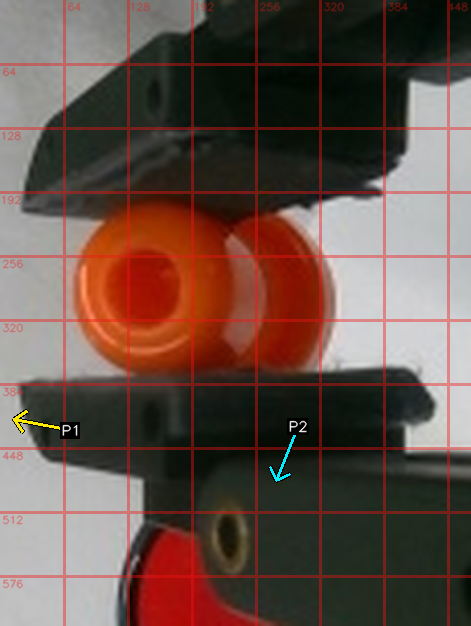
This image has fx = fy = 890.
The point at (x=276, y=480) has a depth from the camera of 70 millimetres.
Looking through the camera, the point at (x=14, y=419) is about 283 millimetres away.
